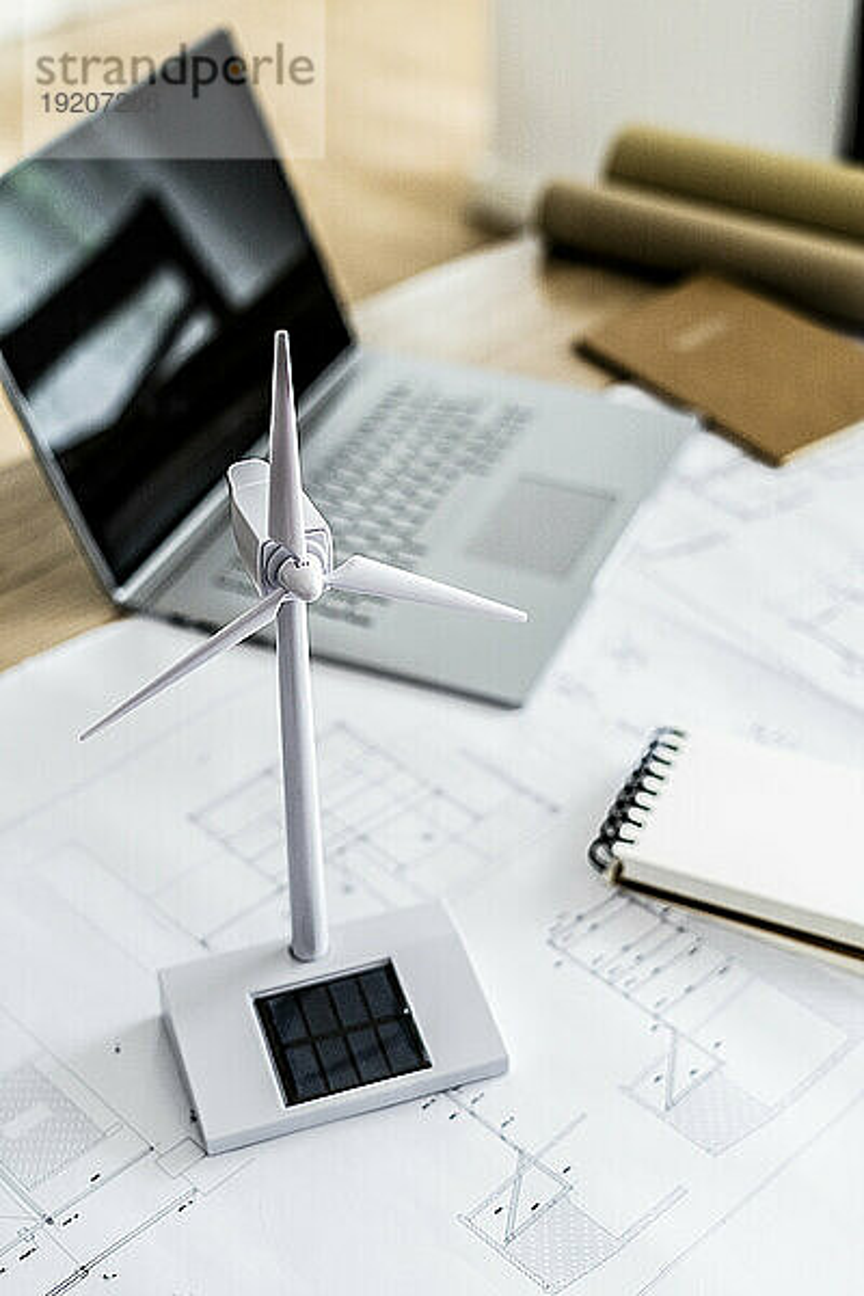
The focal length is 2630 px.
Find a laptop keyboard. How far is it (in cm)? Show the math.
Position in the image: (400, 478)
Opposite edges: (247, 592), (482, 396)
Span in the image = sqrt((482 - 247)^2 + (592 - 396)^2) = 306 px
Physical span: about 17.1 cm
Depth = focal length * physical span / span in the image = 2630 * 17.1 / 306 = 147.0 cm
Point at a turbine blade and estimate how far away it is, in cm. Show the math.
Position in the image: (286, 456)
Opposite edges: (279, 331), (297, 558)
Span in the image = sqrt((297 - 279)^2 + (558 - 331)^2) = 228 px
Physical span: about 8.7 cm
Depth = focal length * physical span / span in the image = 2630 * 8.7 / 228 = 100.4 cm
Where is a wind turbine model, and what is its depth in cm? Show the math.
Position in the image: (374, 968)
Opposite edges: (284, 333), (329, 1117)
Span in the image = sqrt((329 - 284)^2 + (1117 - 333)^2) = 785 px
Physical span: about 32.7 cm
Depth = focal length * physical span / span in the image = 2630 * 32.7 / 785 = 109.6 cm
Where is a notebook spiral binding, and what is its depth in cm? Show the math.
Position in the image: (631, 802)
Opposite edges: (597, 869), (675, 729)
Span in the image = sqrt((675 - 597)^2 + (869 - 729)^2) = 160 px
Physical span: about 7.4 cm
Depth = focal length * physical span / span in the image = 2630 * 7.4 / 160 = 121.6 cm
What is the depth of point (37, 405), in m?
1.284
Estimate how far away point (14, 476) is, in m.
1.482
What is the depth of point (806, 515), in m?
1.441
